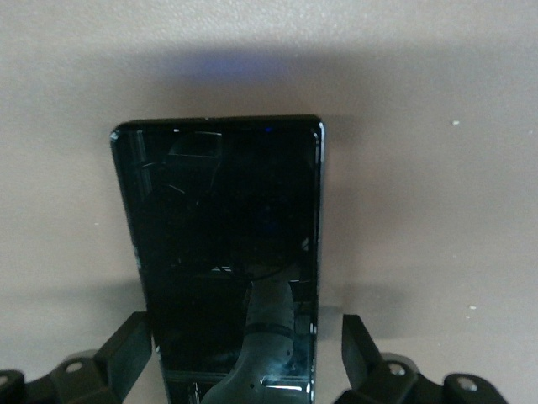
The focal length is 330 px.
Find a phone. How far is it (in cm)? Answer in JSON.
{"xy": [221, 193], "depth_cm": 10.9}
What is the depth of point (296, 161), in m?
0.104
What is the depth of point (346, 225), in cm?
12.9
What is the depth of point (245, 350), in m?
0.134
